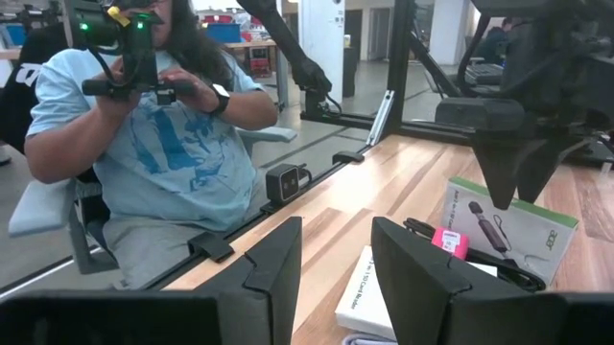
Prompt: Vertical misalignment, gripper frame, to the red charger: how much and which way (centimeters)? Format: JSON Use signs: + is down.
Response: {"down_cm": 11.8}

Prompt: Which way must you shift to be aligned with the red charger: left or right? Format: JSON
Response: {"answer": "right"}

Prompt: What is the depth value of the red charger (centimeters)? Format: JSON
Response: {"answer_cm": 31.6}

